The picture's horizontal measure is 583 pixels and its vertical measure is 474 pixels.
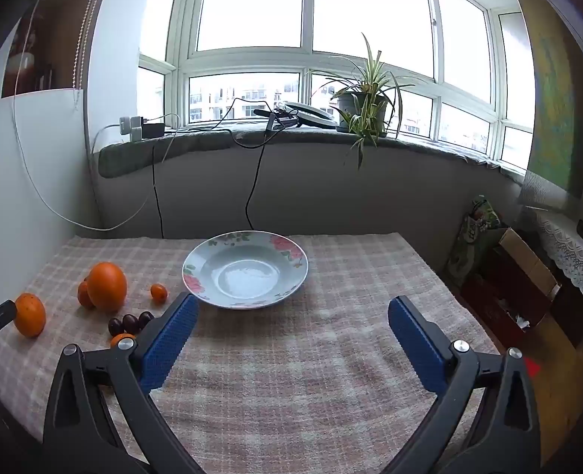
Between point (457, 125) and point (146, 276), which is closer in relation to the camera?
point (146, 276)

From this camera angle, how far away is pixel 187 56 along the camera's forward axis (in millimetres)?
868

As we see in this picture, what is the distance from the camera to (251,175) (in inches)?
20.14

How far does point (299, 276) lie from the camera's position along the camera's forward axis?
301 mm

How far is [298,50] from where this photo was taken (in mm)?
935

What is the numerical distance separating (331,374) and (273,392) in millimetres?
61

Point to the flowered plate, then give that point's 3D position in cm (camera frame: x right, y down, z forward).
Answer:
(290, 252), at (-0.2, 2.4, 35.4)

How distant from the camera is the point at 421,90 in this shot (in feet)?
3.529

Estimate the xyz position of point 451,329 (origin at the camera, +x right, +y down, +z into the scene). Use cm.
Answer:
(21.2, 12.3, 23.2)

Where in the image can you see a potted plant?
(364, 103)

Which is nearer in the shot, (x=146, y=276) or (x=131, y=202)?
(x=146, y=276)

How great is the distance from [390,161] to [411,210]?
0.168 meters

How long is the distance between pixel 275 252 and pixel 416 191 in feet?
1.507

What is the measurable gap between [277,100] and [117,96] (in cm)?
85.8

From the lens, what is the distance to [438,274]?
743mm

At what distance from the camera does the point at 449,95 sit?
1.071 meters

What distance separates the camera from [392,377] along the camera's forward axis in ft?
0.623

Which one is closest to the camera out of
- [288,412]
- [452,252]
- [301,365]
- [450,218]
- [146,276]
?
[288,412]

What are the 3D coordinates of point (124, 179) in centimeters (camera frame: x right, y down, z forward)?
(-44.3, -14.8, 47.7)
